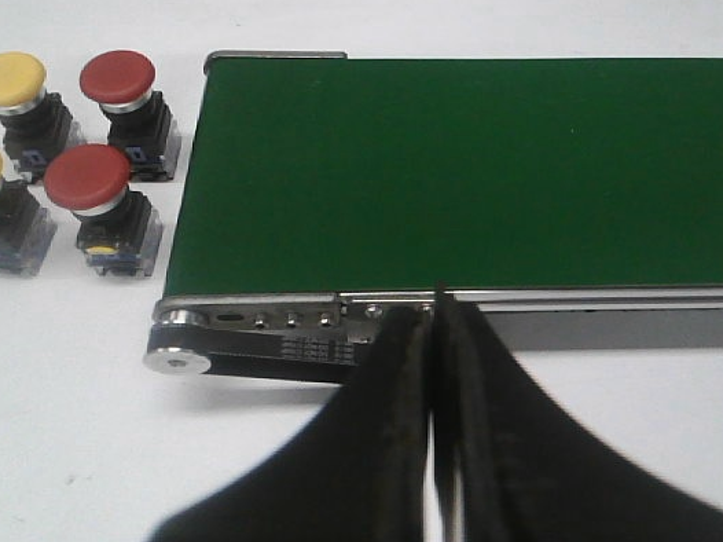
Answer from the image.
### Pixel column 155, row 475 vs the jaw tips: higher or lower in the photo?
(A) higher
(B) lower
(B) lower

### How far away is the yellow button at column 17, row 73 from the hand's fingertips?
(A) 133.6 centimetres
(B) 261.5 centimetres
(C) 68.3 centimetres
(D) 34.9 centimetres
(D) 34.9 centimetres

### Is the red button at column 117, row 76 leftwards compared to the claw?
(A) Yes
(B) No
(A) Yes

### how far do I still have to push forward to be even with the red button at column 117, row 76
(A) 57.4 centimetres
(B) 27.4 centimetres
(B) 27.4 centimetres

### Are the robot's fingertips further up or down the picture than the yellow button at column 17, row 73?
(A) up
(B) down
(B) down

